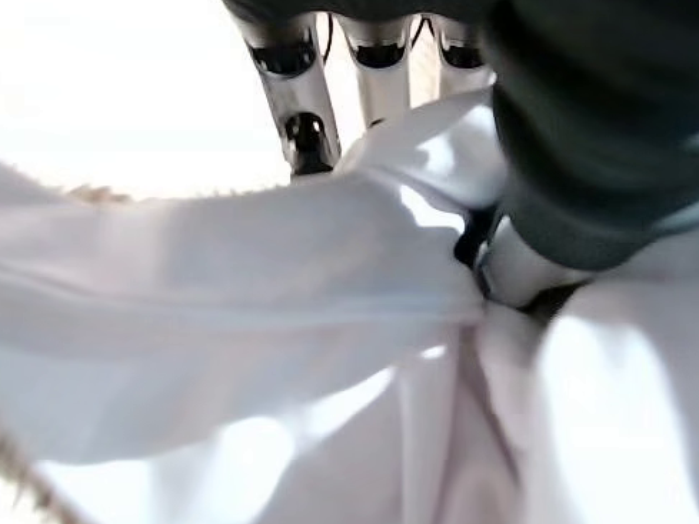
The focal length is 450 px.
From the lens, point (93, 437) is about 141 millimetres away.
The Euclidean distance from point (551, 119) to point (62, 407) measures 155 millimetres.
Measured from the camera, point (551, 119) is 60 millimetres away.
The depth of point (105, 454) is 139 millimetres.
